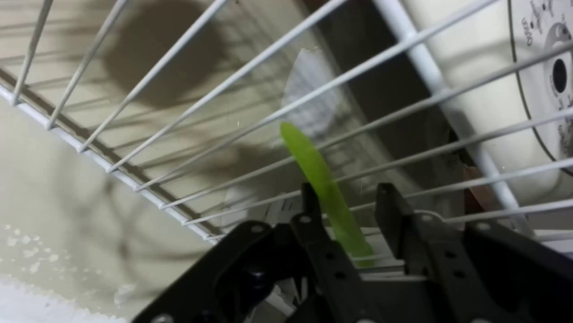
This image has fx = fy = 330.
farther object (the spot at 521,114 | the spot at 36,250)	spot at 521,114
laundry machine in view	yes
pixel of the green strip	329,190
